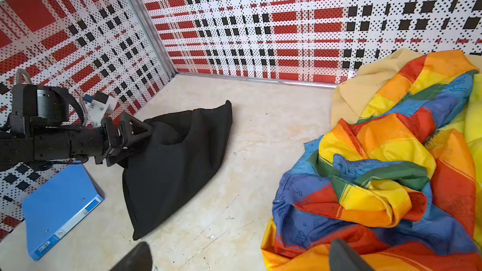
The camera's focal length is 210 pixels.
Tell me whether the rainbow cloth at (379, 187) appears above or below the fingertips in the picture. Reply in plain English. In the picture, the rainbow cloth at (379, 187) is above the fingertips.
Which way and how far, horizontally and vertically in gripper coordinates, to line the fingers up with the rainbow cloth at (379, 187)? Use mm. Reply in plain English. The alignment correction needed for the rainbow cloth at (379, 187) in the gripper's own frame is 172 mm to the right and 81 mm down.
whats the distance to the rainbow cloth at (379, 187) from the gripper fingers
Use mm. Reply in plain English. The rainbow cloth at (379, 187) is located 235 mm from the end effector's fingertips.
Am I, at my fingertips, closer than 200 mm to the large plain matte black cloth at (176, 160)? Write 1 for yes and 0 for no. 0
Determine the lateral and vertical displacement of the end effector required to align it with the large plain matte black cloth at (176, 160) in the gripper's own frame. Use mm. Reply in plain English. To center the large plain matte black cloth at (176, 160) on the tool axis, the gripper moves 135 mm to the left and 150 mm down.
